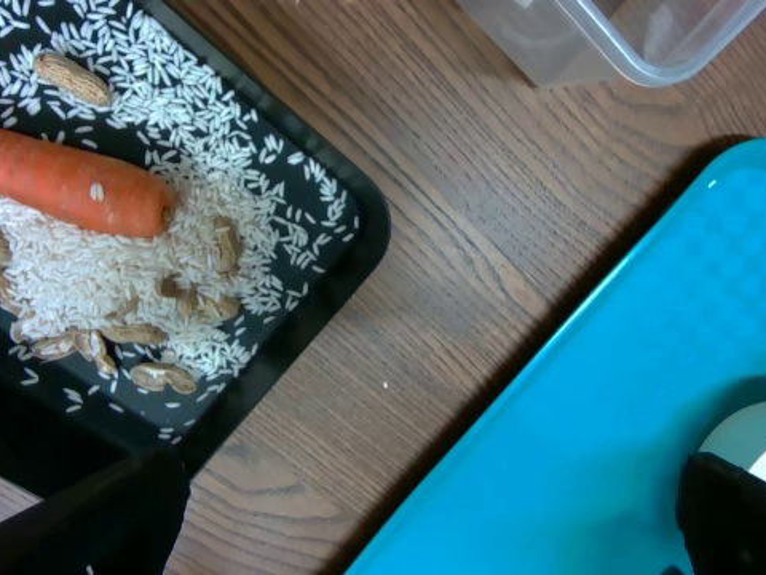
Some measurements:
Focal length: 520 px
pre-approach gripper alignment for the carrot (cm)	left 14.4, up 2.5
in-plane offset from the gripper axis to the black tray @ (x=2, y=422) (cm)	left 18.7, down 7.8
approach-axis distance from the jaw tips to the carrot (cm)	12.4
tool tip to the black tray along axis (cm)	10.3
